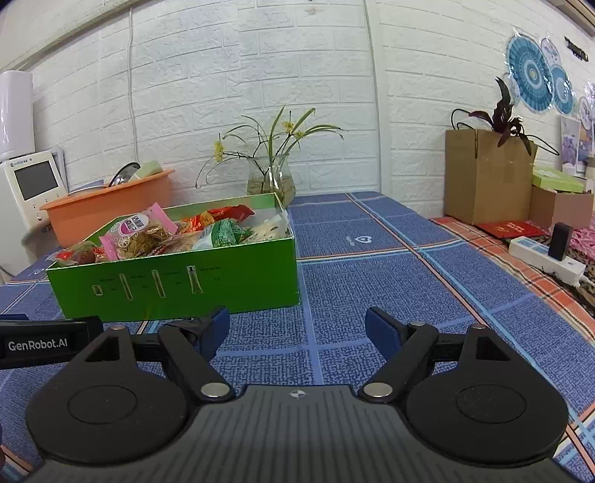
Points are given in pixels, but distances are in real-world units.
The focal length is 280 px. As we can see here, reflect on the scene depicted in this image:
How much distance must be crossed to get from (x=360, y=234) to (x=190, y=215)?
263mm

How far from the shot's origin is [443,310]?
0.221m

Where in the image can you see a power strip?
(547,256)

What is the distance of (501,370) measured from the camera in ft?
0.174

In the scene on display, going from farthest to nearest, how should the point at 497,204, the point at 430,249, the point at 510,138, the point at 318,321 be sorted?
the point at 497,204 > the point at 510,138 > the point at 430,249 > the point at 318,321

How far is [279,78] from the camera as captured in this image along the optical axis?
1.962ft

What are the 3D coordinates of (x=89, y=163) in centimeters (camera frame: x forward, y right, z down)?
(61.7, -62.0, -23.3)

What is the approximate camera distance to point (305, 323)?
0.752 ft

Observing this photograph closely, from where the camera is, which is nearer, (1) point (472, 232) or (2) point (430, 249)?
(2) point (430, 249)

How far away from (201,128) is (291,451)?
28.17 inches

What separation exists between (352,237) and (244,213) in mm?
161

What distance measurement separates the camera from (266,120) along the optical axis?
635 millimetres

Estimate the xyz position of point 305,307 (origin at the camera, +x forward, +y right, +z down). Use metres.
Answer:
(0.252, 0.005, 0.060)

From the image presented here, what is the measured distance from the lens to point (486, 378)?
5.2 cm

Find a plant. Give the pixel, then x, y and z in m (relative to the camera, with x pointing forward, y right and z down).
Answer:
[501,116], at (0.521, 0.522, -0.325)

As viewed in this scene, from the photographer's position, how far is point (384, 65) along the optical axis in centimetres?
59.1

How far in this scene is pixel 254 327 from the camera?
22.8 centimetres

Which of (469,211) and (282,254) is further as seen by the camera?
(469,211)

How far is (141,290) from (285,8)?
2.363 feet
